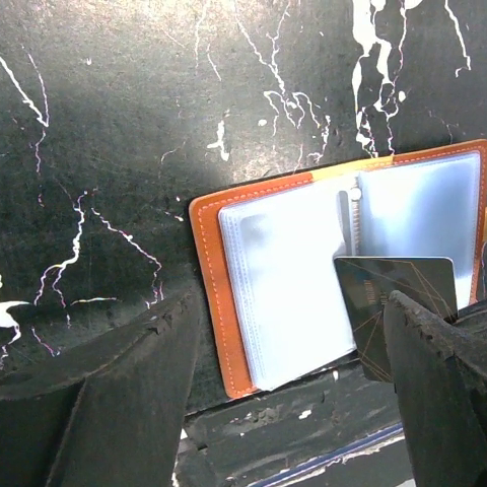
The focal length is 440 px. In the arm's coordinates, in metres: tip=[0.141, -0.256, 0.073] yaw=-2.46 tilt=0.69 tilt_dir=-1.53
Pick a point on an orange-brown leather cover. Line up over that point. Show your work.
Orange-brown leather cover: pixel (205, 207)
Where the gripper would land: (244, 257)
Gap right in the image ≈ -0.014 m
Gap up in the image ≈ 0.022 m
Image right, in the arm's axes = (cos(yaw), sin(yaw)) = (cos(-2.46), sin(-2.46)) = (-0.777, -0.630)
Image up, in the arm's axes = (-sin(yaw), cos(yaw)) = (0.630, -0.777)
Move = gap right · image right + gap up · image up = -0.014 · (-0.777, -0.630) + 0.022 · (0.630, -0.777) = (0.025, -0.008) m
New position = tip + move = (0.141, -0.256) + (0.025, -0.008) = (0.166, -0.264) m
Distance to move = √(0.025² + (-0.008)²) = 0.026 m
Already lined up (within 0.02 m)? 0.026 ≥ 0.02, so no
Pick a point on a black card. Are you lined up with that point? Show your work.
Black card: pixel (372, 276)
Where the gripper would land: (244, 257)
Gap right in the image ≈ 0.057 m
Gap up in the image ≈ -0.014 m
Image right, in the arm's axes = (cos(yaw), sin(yaw)) = (cos(-2.46), sin(-2.46)) = (-0.777, -0.630)
Image up, in the arm's axes = (-sin(yaw), cos(yaw)) = (0.630, -0.777)
Move = gap right · image right + gap up · image up = 0.057 · (-0.777, -0.630) + (-0.014) · (0.630, -0.777) = (-0.053, -0.025) m
New position = tip + move = (0.141, -0.256) + (-0.053, -0.025) = (0.088, -0.281) m
Distance to move = √((-0.053)² + (-0.025)²) = 0.059 m
Lined up (within 0.02 m)? 0.059 ≥ 0.02, so no
